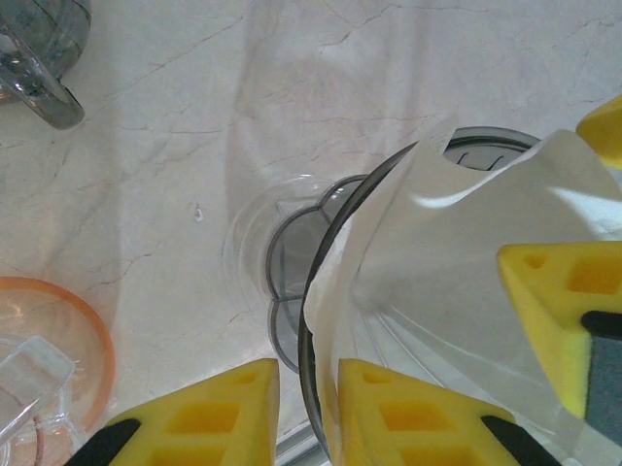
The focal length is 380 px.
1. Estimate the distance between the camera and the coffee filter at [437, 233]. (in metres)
I'd estimate 0.126 metres.
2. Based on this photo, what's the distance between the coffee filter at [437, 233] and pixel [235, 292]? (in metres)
I'd say 0.157 metres.
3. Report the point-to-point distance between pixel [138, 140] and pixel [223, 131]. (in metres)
Roughly 0.051 metres in a straight line.
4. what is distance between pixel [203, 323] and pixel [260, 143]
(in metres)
About 0.123 metres apart.
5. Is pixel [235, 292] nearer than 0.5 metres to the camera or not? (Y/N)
Y
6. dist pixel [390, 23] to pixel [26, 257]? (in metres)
It comes to 0.282 metres.
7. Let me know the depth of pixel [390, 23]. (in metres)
Roughly 0.276 metres.
